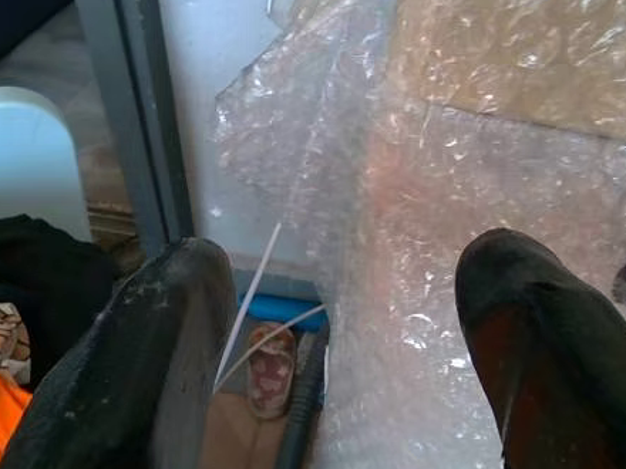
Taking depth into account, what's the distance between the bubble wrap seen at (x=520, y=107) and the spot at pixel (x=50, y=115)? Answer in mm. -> 296 millimeters.
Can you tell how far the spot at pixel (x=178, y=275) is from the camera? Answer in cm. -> 7.9 centimeters.
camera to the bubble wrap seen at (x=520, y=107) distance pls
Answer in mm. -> 117 millimeters.
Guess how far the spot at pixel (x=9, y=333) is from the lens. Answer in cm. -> 26.0 centimeters.
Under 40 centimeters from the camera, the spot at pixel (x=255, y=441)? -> No.
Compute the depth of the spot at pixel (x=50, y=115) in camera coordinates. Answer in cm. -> 33.5 centimeters.
